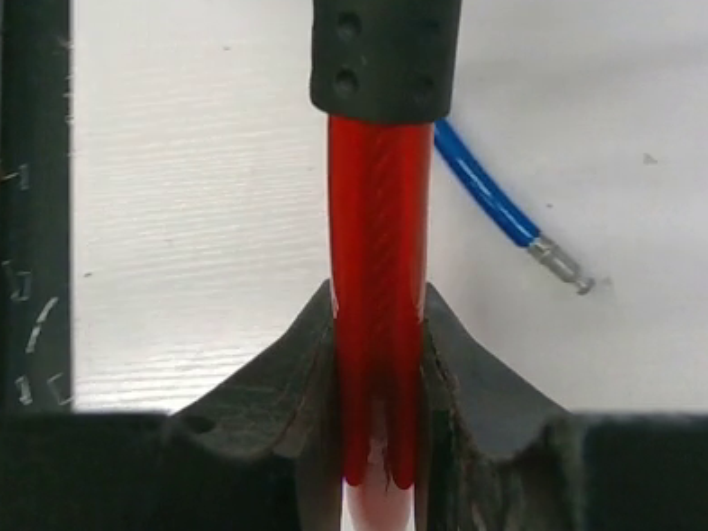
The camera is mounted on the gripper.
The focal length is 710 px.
### the depth at the point at 604,159?
1: 527 mm 2: 319 mm
2: 319 mm

### So is the point at 635,11 further from the camera than 200 mm, would you say?
1: No 2: Yes
2: Yes

### i need the depth for the point at 121,323
1: 1468 mm 2: 315 mm 3: 680 mm 4: 3165 mm
2: 315 mm

### nearer the camera? the point at 372,130 or the point at 454,193
1: the point at 454,193 2: the point at 372,130
2: the point at 372,130

### From this vantage point, how far off is the point at 200,107?
1: 148 mm 2: 221 mm 3: 490 mm 4: 329 mm
4: 329 mm

### Tell me the distance from the viewpoint to the point at 85,324.
1: 208 mm 2: 316 mm 3: 725 mm 4: 479 mm
2: 316 mm

